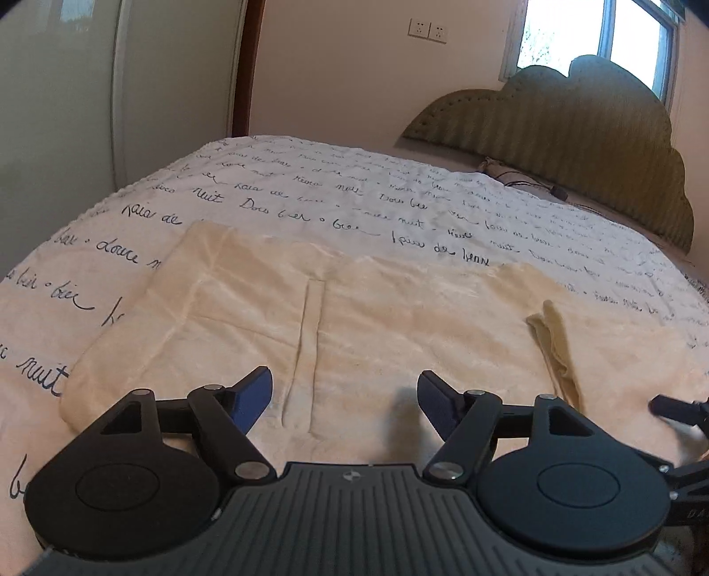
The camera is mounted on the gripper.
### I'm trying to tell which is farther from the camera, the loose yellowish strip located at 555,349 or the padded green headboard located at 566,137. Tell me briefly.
The padded green headboard, it's more distant.

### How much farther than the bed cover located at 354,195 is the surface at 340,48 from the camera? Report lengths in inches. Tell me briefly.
Close to 27.8 inches.

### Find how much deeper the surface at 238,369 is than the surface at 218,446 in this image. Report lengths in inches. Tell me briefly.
Just about 3.6 inches.

